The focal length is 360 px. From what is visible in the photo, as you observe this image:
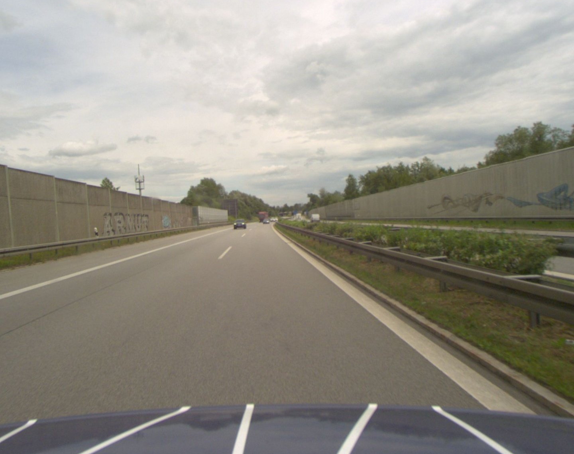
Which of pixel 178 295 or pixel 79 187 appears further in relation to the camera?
pixel 79 187

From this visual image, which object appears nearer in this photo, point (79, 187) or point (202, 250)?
point (202, 250)

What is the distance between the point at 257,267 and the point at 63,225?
556 inches

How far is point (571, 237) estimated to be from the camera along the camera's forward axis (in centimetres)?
1689

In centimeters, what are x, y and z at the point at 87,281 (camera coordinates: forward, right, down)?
(982, -576, 156)

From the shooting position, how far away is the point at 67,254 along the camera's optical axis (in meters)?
16.8

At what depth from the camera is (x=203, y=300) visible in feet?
24.1

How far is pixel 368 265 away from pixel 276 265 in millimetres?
3276

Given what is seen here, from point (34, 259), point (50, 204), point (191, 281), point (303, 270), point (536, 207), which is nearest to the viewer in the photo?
point (191, 281)

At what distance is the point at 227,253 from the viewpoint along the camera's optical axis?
55.5 ft

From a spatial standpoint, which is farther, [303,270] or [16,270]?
[16,270]

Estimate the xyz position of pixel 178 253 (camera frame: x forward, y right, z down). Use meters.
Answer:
(17.48, -5.48, 1.33)

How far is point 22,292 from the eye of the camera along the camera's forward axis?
838 cm

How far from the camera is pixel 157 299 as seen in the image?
7.45 metres

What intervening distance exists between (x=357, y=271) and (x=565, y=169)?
64.6ft

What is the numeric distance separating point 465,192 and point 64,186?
3177 centimetres

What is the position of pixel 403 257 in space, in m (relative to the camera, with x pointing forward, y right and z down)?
(8.07, 2.40, 0.66)

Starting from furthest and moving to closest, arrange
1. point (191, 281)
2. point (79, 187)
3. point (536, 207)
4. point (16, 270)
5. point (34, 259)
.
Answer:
point (536, 207), point (79, 187), point (34, 259), point (16, 270), point (191, 281)

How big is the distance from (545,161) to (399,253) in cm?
2075

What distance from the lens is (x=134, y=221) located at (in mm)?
31950

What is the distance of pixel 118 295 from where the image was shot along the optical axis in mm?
7915

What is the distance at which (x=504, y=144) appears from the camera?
54591 mm

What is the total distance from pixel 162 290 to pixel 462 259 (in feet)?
20.8
